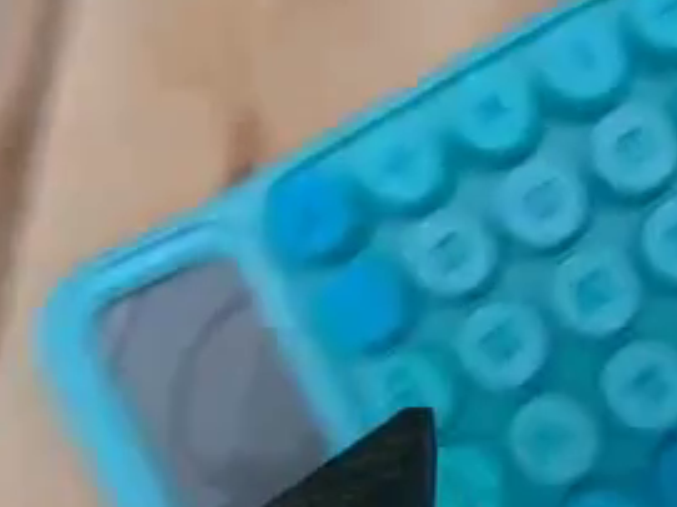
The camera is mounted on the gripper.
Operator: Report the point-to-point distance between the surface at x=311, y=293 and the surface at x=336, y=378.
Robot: 0.016 m.
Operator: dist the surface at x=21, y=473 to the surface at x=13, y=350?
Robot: 0.028 m.
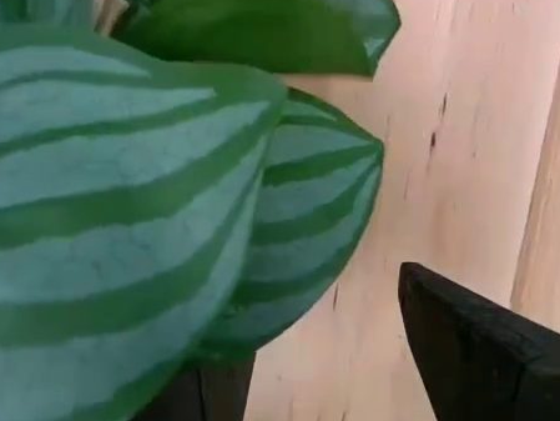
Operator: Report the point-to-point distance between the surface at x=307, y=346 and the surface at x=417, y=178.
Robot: 0.088 m.
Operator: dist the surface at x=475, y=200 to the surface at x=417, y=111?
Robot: 0.044 m.
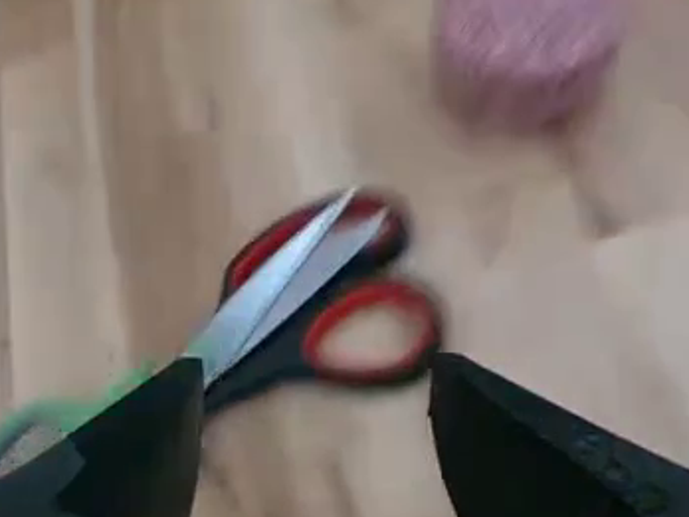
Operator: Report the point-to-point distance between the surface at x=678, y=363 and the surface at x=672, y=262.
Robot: 0.034 m.
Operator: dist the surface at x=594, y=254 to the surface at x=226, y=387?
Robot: 0.134 m.
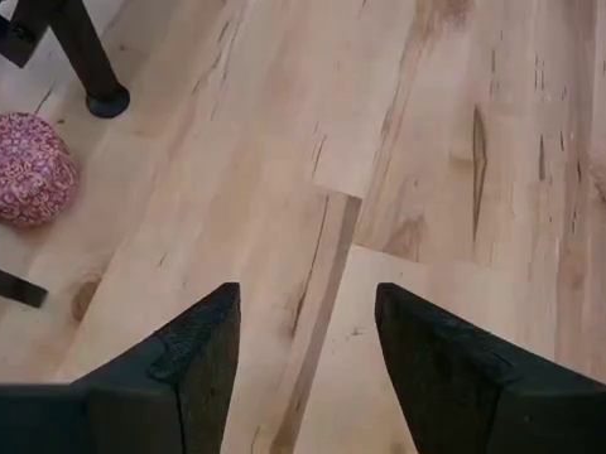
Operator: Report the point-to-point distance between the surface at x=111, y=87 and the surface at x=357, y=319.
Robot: 0.213 m.
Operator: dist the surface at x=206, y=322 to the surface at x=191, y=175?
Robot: 0.192 m.
